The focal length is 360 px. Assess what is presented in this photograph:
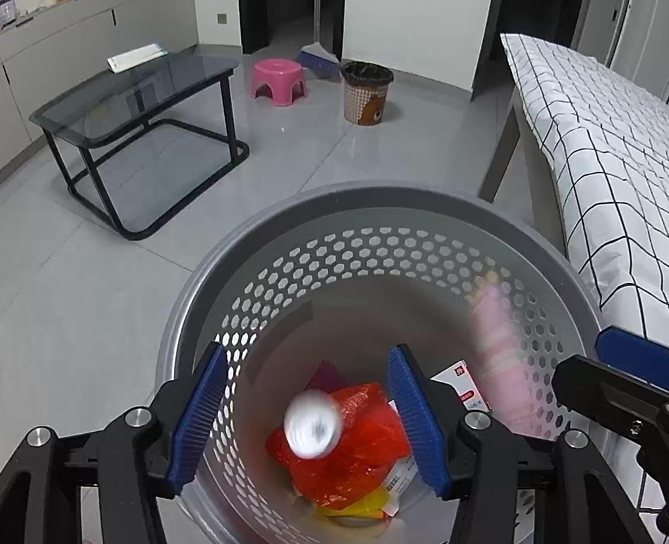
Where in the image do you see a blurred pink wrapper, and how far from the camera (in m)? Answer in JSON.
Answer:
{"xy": [496, 336], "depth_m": 0.276}

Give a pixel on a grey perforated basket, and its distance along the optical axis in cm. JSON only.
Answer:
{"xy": [366, 203], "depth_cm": 25.5}

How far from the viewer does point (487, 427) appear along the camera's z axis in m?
0.07

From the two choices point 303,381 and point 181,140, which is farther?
point 181,140

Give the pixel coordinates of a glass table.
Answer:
(135, 105)

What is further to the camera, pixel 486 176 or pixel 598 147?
pixel 486 176

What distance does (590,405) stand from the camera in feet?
0.31

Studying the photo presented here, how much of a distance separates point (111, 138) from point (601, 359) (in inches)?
44.24

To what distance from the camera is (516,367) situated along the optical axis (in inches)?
10.12

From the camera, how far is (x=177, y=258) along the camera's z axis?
1.11m

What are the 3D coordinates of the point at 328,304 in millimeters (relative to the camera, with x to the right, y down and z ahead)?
(-6, 29, 317)

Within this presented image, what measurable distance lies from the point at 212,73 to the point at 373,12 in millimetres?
1399

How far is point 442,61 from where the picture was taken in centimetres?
194.4

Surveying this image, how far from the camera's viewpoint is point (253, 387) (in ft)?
0.91

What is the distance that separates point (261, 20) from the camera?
2266 mm

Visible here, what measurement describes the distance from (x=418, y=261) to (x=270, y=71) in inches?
69.97

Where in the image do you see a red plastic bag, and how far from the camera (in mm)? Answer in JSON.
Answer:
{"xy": [361, 446], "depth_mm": 250}

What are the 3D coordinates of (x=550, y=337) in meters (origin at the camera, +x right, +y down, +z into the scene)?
(0.156, 0.048, 0.220)

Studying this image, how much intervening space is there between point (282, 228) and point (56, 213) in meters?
1.54

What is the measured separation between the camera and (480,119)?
1874 millimetres

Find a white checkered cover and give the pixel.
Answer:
(655, 197)

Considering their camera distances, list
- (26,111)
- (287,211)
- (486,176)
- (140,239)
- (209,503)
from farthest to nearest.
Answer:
(26,111)
(140,239)
(486,176)
(287,211)
(209,503)

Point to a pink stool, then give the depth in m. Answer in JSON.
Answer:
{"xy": [277, 81], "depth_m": 1.680}
